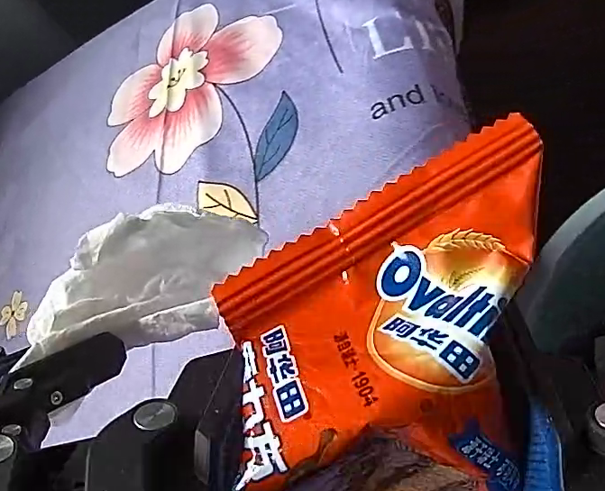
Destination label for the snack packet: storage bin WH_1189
From where this photo was taken, how far away is the spot at pixel (63, 84) (inches)? Leave out the unit.
20.5
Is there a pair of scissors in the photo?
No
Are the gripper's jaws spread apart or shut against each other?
Spread apart
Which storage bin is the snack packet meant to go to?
WH_1189
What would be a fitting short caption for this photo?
Ovaltine snack packet by a floral cushion
